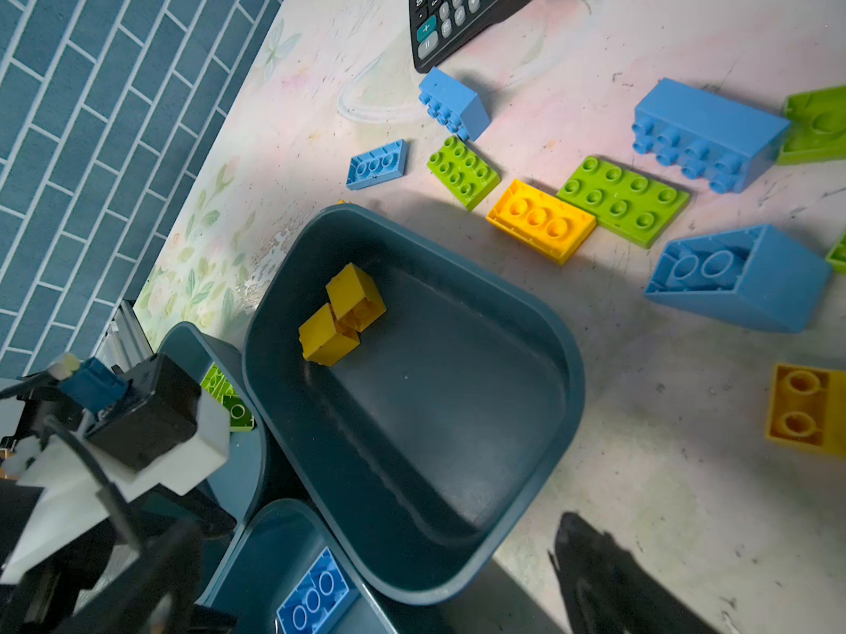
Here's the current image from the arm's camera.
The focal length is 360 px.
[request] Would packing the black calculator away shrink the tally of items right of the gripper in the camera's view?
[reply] yes
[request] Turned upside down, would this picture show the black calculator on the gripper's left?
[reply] yes
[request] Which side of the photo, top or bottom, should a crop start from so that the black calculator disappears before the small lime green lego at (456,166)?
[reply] top
